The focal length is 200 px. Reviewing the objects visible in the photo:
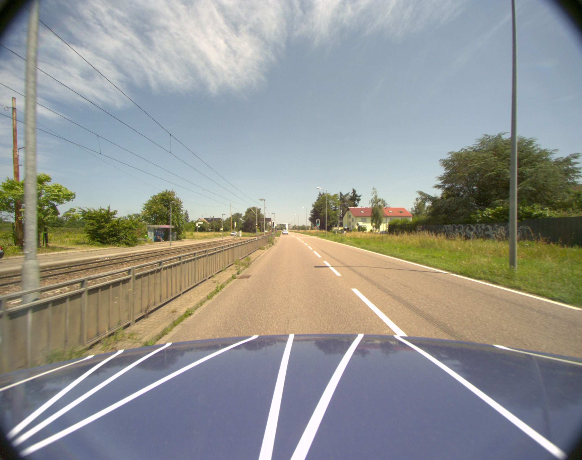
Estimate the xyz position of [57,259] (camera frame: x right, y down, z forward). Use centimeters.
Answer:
(-1498, 177, 1304)

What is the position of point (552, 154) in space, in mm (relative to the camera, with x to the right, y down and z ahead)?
(25867, -7699, 20273)

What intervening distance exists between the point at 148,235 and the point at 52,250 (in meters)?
11.8

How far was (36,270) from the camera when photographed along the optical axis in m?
8.62

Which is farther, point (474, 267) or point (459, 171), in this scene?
point (459, 171)

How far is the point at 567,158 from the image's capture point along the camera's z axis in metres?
19.1

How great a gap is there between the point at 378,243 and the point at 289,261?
1241cm

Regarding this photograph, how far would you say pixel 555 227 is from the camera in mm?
13869

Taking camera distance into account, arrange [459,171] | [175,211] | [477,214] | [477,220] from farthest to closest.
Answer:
[175,211] → [459,171] → [477,214] → [477,220]

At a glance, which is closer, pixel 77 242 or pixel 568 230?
pixel 568 230

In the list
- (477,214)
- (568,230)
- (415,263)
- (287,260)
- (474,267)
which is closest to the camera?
(474,267)

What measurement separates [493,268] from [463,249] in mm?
4722

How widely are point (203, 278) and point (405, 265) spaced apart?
8.17m

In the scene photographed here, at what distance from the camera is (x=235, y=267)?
8.30 metres

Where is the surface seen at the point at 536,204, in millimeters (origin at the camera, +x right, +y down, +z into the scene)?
(21610, -2418, 18033)

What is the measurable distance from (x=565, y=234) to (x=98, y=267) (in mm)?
28061

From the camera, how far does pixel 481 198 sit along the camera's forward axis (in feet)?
77.7

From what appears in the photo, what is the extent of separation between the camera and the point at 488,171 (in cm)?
1972

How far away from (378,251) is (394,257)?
8.89 feet

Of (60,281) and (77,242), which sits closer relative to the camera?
(60,281)

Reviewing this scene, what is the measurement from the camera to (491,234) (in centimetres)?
1848

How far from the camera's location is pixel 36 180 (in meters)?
15.5

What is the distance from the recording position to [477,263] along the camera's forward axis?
25.1 ft
